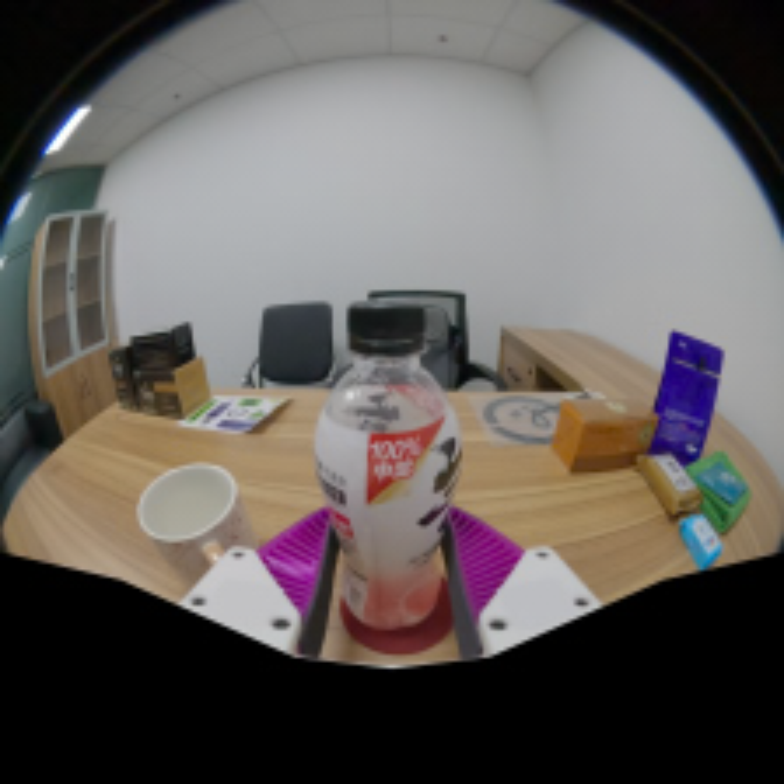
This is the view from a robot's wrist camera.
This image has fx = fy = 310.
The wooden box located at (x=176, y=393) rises 8.3 cm from the work surface.
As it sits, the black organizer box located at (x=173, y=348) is 16.5 cm tall.
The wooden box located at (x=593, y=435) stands 7.7 cm high.
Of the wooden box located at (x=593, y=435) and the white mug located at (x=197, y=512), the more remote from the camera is the wooden box.
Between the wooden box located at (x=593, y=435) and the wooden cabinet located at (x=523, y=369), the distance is 76.1 cm.
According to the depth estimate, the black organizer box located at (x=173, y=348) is 43.5 cm from the camera.
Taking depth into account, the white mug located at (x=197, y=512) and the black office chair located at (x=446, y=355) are 102.3 cm apart.
